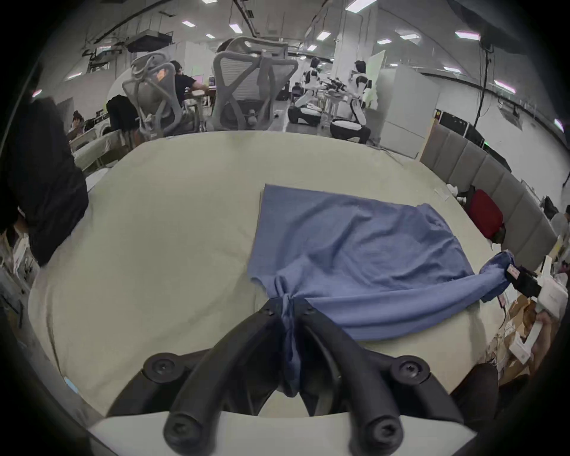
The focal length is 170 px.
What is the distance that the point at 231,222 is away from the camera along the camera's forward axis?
1.100 feet

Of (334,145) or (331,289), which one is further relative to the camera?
(334,145)

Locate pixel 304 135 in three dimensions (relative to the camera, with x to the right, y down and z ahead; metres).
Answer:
(0.109, -0.523, 0.856)

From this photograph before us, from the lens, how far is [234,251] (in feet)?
0.942

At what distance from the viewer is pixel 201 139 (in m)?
0.709

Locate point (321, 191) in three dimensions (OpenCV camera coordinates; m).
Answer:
(0.100, -0.103, 0.453)

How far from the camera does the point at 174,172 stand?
1.541 feet

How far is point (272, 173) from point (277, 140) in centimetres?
34.6

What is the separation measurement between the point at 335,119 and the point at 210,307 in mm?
3246

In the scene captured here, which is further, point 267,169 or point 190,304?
point 267,169

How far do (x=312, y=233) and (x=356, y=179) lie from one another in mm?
340

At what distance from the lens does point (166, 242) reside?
10.97 inches

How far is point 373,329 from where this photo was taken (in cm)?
17.1

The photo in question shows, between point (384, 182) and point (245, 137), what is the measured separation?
25.89 inches

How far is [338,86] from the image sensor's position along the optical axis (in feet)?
6.627

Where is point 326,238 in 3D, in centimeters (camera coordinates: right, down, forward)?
(7.8, 1.8, 31.5)

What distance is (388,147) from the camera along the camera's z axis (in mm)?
2577

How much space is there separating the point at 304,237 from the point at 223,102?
1013 millimetres

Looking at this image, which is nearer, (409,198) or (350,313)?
(350,313)

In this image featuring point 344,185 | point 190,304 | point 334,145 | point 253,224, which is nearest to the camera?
point 190,304

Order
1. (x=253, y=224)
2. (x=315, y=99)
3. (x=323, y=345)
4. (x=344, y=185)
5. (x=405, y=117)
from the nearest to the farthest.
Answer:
1. (x=323, y=345)
2. (x=253, y=224)
3. (x=344, y=185)
4. (x=405, y=117)
5. (x=315, y=99)

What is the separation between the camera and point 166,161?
1.758 ft

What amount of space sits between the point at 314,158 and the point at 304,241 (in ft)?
1.425
